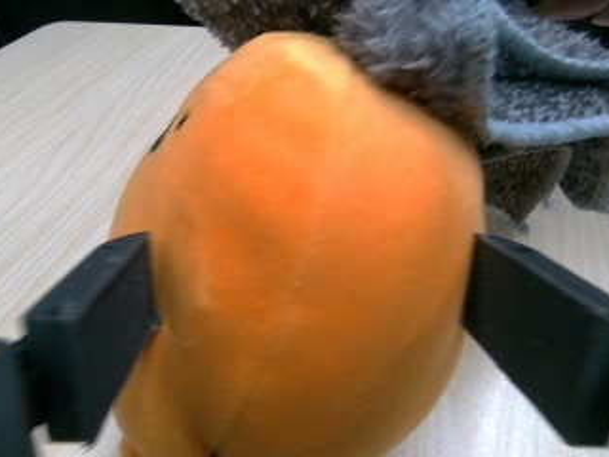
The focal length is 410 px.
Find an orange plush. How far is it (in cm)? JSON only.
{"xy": [301, 198], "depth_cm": 8.3}
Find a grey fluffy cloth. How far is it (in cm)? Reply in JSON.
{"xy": [509, 75], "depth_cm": 11.4}
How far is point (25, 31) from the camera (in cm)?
122.6
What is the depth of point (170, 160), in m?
0.088
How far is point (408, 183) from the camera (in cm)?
8.0
